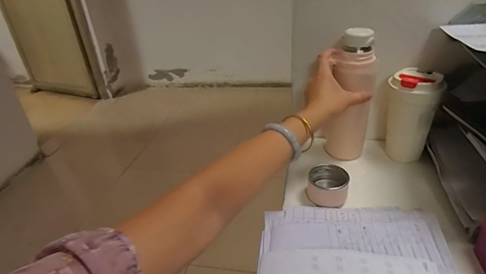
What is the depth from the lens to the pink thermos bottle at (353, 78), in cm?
57.2
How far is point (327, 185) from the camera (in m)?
0.506
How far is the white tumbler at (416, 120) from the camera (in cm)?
57.9
